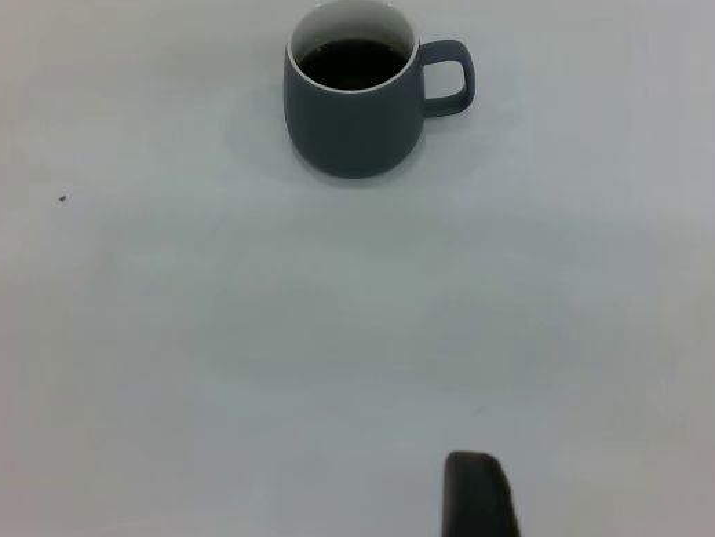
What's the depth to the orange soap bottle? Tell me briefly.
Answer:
I can't tell, because I don't see any orange soap bottle.
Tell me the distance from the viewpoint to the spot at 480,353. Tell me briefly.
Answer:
0.51 metres, roughly.
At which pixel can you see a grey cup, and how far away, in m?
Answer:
356,108, 0.52 metres
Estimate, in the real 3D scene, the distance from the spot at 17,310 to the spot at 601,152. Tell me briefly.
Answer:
Around 0.41 metres.
